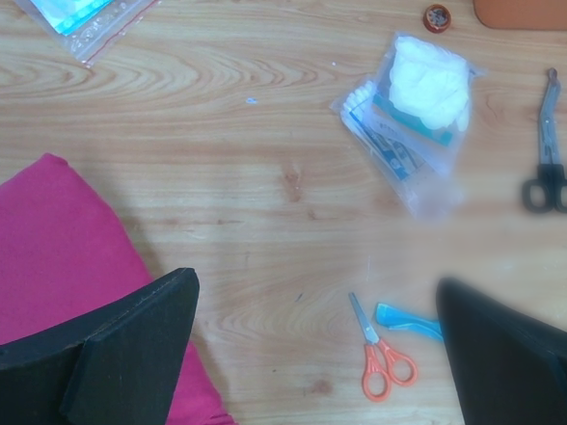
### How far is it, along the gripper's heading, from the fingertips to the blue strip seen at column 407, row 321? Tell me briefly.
About 8.5 centimeters.

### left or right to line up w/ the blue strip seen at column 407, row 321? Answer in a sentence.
I'd say right.

